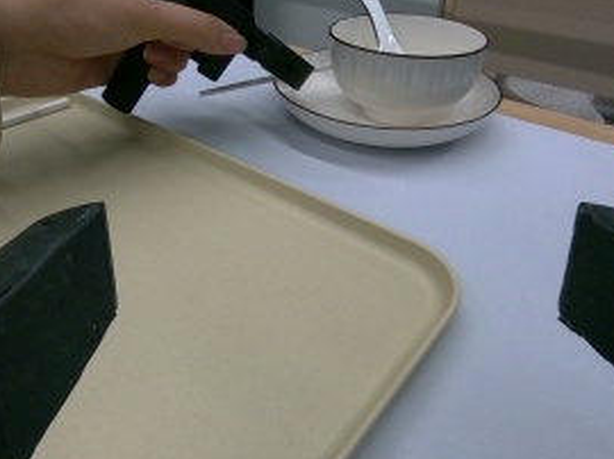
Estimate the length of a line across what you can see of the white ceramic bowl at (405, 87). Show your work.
Real span ≈ 10.0 cm
Edge pixels: (333, 69), (478, 69)
Apparent span = 478 - 333 = 145 px
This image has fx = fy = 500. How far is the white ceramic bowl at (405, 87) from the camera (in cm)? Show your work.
Depth = focal length × real span / apparent span = 500 × 10.0 / 145 = 34.5 cm
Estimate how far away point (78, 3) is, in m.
0.270
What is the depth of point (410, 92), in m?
0.333
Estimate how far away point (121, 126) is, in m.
0.374
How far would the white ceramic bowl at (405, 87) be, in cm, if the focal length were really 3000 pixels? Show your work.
Depth = focal length × real span / apparent span = 3000 × 10.0 / 145 = 206.9 cm
